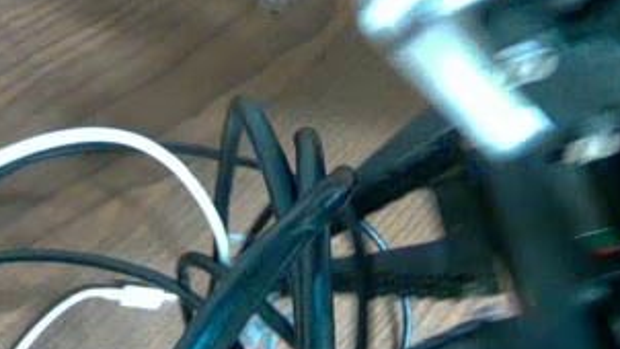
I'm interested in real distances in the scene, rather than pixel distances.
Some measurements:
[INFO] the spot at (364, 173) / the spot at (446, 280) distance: 4.4 centimetres
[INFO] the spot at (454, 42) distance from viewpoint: 10.4 centimetres
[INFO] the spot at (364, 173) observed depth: 19.4 centimetres
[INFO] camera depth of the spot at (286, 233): 9.8 centimetres
